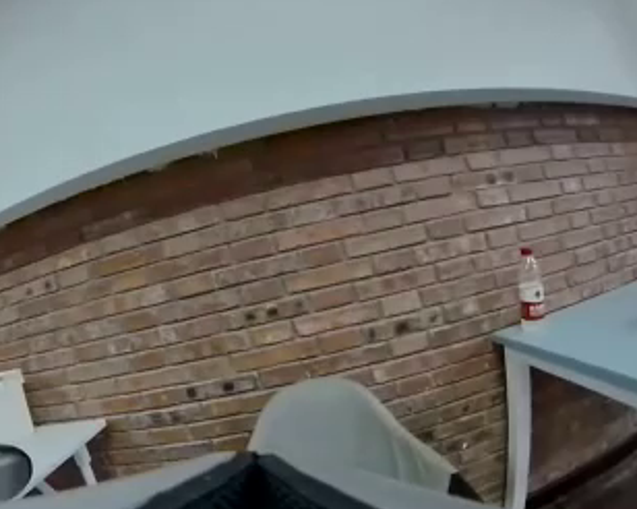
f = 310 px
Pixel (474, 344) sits 34.9 inches from the camera.
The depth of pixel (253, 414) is 30.8 inches.
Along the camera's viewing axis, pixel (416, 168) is 35.5 inches out.
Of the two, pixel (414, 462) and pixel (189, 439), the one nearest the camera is pixel (414, 462).
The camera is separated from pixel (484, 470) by 34.1 inches.
